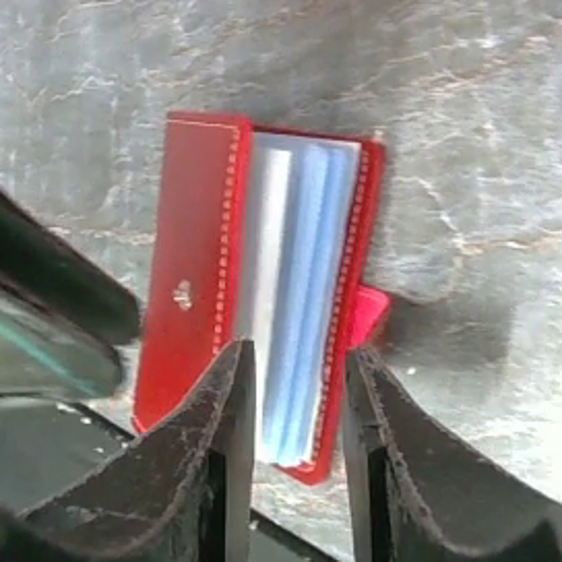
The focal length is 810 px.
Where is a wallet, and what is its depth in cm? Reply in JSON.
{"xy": [267, 209], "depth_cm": 21.9}
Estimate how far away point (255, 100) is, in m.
0.265
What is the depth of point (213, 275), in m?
0.220
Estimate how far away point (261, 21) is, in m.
0.264
